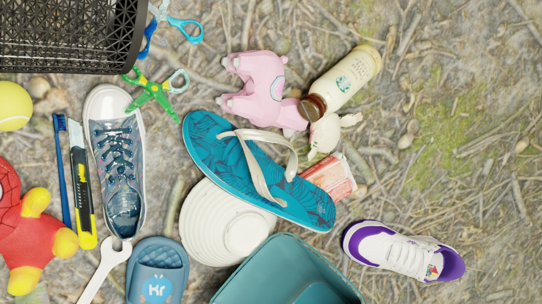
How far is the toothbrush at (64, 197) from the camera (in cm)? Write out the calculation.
Opposite edges: (58, 114), (70, 228)
True span across the line of sight ≈ 16.9 cm
Span in pixels = √((70 - 58)² + (228 - 114)²) = 115 px
Focal length ≈ 500 px
Depth = focal length × true span / span in pixels = 500 × 16.9 / 115 = 73.5 cm
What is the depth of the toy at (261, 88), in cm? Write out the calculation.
Opposite edges: (215, 100), (299, 100)
True span across the line of sight ≈ 12.9 cm
Span in pixels = 299 - 215 = 84 px
Depth = focal length × true span / span in pixels = 500 × 12.9 / 84 = 76.8 cm
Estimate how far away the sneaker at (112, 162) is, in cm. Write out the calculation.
Opposite edges: (98, 84), (134, 237)
True span across the line of sight ≈ 22.7 cm
Span in pixels = √((134 - 98)² + (237 - 84)²) = 157 px
Depth = focal length × true span / span in pixels = 500 × 22.7 / 157 = 72.3 cm
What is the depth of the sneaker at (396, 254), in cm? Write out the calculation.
Opposite edges: (342, 235), (465, 270)
True span across the line of sight ≈ 23.4 cm
Span in pixels = √((465 - 342)² + (270 - 235)²) = 128 px
Depth = focal length × true span / span in pixels = 500 × 23.4 / 128 = 91.4 cm
